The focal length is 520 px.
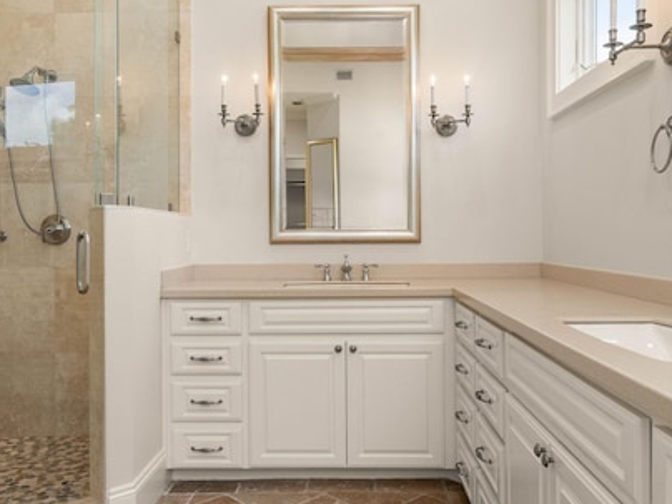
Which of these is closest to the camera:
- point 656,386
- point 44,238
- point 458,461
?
point 656,386

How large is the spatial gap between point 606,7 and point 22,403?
3.44 m

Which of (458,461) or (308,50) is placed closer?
(458,461)

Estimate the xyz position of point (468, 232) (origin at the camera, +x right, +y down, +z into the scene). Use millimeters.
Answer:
(718, -110, 2807)

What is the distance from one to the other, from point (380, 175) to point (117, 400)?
1635mm

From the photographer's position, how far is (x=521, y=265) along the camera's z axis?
2780mm

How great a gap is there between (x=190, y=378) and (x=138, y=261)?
0.58 metres

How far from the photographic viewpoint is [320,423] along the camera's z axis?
7.63ft

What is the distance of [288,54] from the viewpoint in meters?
2.76

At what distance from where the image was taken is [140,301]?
213 centimetres

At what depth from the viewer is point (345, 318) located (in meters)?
2.31

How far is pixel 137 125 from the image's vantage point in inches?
90.9

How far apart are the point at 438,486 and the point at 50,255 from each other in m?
2.21

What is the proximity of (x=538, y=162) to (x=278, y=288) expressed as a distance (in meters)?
1.56

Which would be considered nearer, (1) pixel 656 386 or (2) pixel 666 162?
(1) pixel 656 386

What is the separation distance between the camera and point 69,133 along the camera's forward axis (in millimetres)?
2554

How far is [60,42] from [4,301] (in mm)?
1358

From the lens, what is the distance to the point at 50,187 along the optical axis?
2.64 meters

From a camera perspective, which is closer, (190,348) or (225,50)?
(190,348)

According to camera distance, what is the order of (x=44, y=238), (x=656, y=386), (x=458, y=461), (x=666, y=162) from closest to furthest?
(x=656, y=386) → (x=666, y=162) → (x=458, y=461) → (x=44, y=238)

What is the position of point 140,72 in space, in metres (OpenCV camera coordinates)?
(-0.88, -0.82, 2.35)

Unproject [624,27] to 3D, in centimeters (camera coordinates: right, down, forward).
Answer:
(116, -91, 206)

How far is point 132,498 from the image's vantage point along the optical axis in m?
2.03
